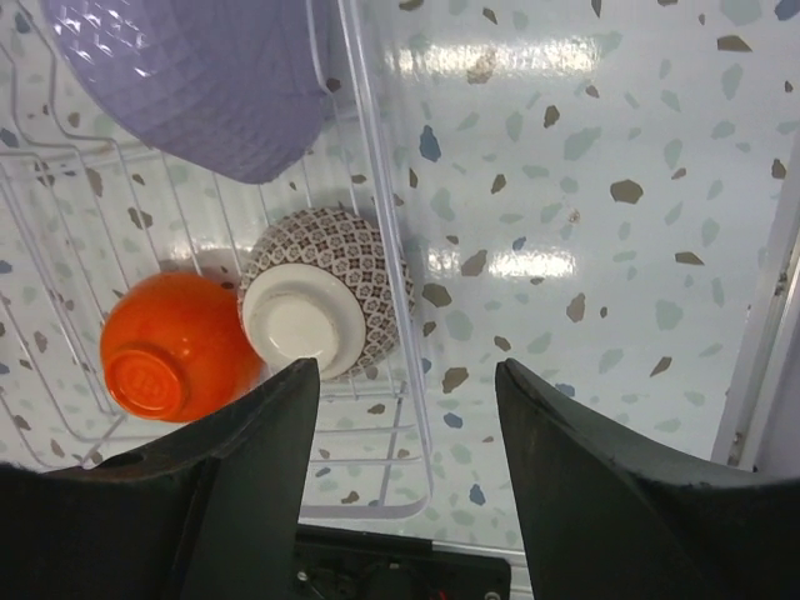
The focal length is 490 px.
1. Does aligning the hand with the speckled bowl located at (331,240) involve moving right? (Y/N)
N
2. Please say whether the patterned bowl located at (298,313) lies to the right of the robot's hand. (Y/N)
N
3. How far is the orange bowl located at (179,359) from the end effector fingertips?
approx. 209 millimeters
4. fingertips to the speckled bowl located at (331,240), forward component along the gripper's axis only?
approx. 127 millimeters
